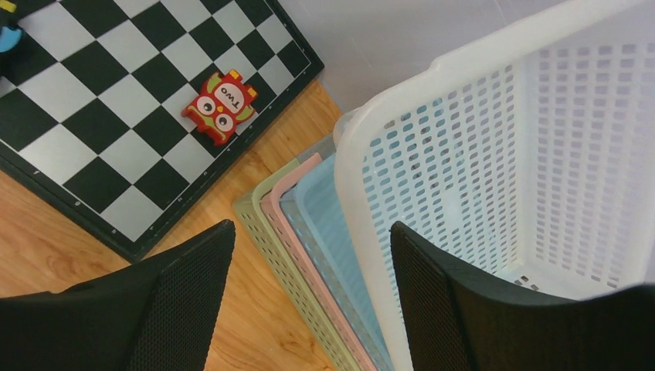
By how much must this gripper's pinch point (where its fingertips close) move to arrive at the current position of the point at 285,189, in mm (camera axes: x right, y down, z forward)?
(-26, -14, 124)

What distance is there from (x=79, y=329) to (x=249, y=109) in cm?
30.8

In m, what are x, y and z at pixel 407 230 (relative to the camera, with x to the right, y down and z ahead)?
(0.032, 0.018, 0.128)

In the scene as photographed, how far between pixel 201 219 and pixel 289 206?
0.135m

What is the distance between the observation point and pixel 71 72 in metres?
0.272

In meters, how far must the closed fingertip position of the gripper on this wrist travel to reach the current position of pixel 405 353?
0.126

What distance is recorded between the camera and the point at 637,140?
260 millimetres

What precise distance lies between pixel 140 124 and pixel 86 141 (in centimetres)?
4.4

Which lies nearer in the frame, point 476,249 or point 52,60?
point 52,60

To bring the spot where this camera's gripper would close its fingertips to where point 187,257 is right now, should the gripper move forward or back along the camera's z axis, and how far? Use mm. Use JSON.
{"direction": "back", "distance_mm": 48}

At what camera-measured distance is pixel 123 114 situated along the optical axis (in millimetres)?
292

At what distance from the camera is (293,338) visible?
1.319 ft

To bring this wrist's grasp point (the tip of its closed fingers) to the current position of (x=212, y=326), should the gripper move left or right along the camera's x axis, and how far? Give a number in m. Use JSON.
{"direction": "left", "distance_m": 0.036}

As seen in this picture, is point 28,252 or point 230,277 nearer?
point 28,252

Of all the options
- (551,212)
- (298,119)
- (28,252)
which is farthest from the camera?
(298,119)

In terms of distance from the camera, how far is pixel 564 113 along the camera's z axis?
0.954ft

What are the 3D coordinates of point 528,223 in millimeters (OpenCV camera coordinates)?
(232, 46, 375)

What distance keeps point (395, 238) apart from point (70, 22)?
1.038ft

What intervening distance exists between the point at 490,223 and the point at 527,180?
0.059 m

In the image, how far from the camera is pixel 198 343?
0.110 metres

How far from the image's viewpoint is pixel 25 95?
0.832 ft

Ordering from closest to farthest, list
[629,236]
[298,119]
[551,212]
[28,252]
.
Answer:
1. [28,252]
2. [629,236]
3. [551,212]
4. [298,119]

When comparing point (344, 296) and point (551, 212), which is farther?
point (551, 212)

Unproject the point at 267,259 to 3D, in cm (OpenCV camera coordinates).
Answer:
(-6.3, 8.4, 37.0)

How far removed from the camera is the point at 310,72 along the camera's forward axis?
419 mm

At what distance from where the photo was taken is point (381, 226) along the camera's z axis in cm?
30.1

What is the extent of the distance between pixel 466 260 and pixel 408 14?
0.266 m
